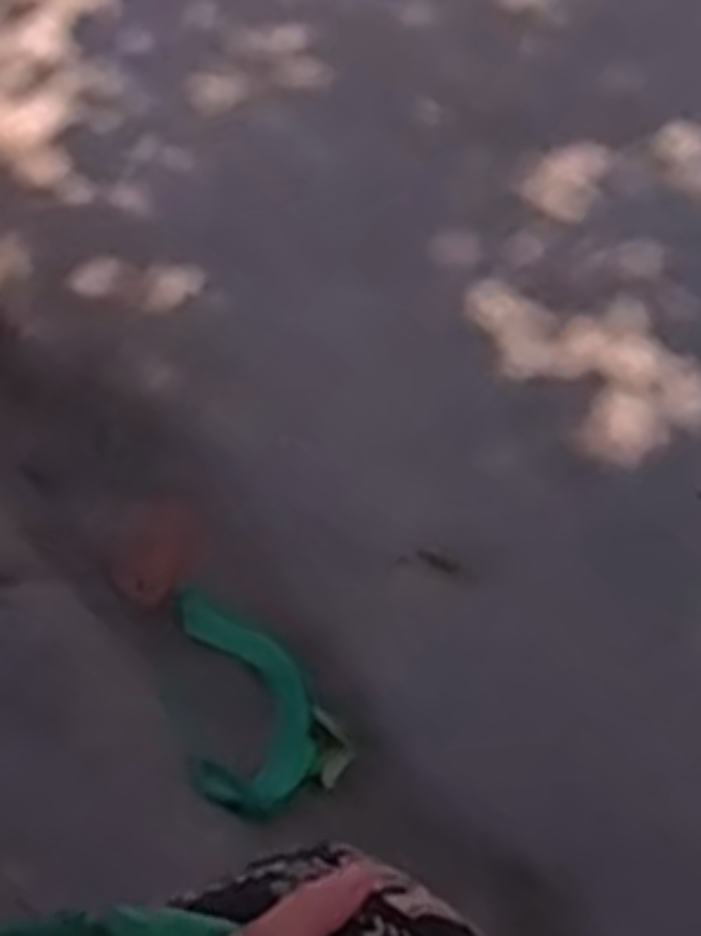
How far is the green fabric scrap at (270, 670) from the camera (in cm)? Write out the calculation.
Edges: (226, 609), (248, 820)
Real span ≈ 15.3 cm
Span in the image = √((248 − 226)² + (820 − 609)²) = 212 px
Focal length ≈ 1490 px
Depth = focal length × real span ÷ span in the image = 1490 × 15.3 ÷ 212 = 107.5 cm
